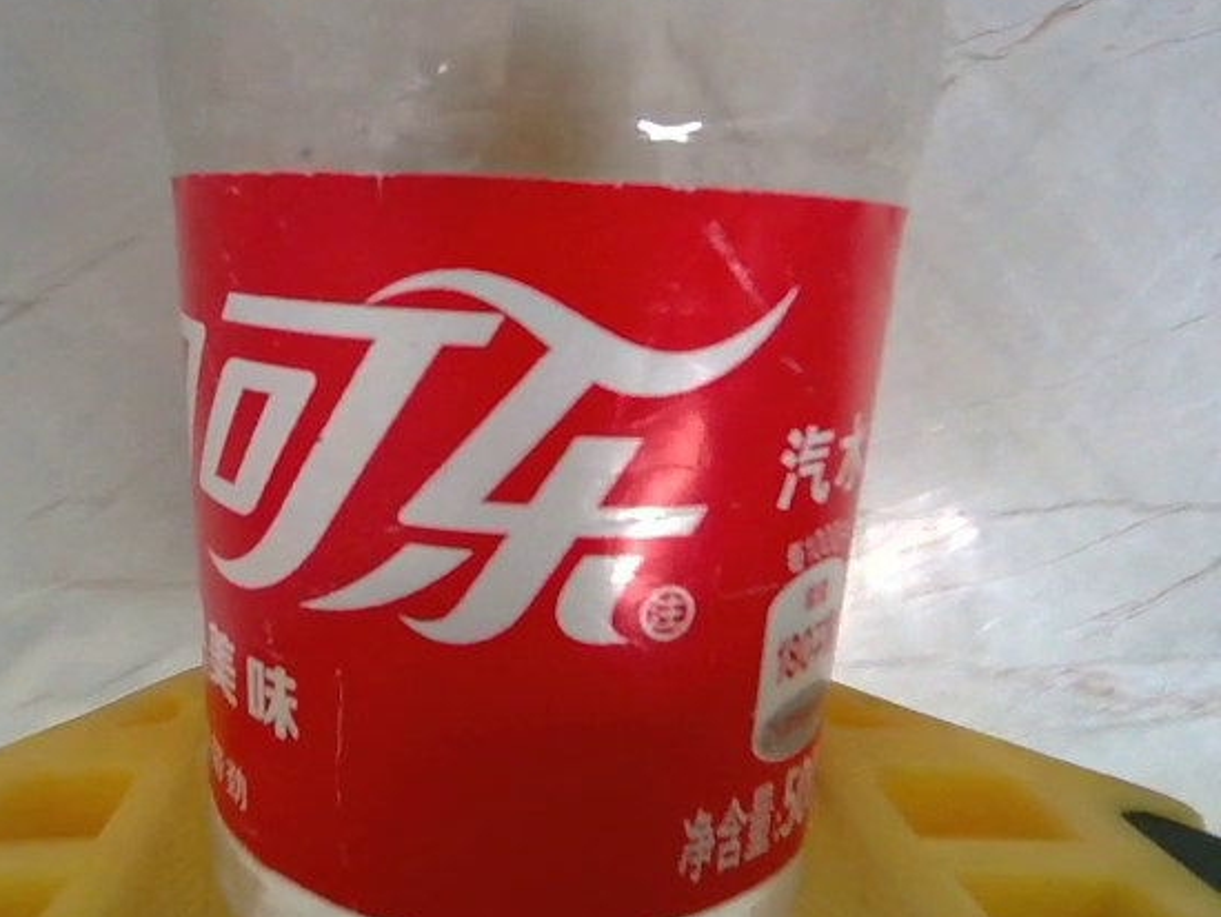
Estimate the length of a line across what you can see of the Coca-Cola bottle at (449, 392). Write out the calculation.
Physical span: about 4.9 cm
Opposite edges: (189, 392), (873, 392)
Apparent span = 873 - 189 = 684 px
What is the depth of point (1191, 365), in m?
0.125
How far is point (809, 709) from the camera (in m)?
0.063
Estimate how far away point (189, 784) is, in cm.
6.9
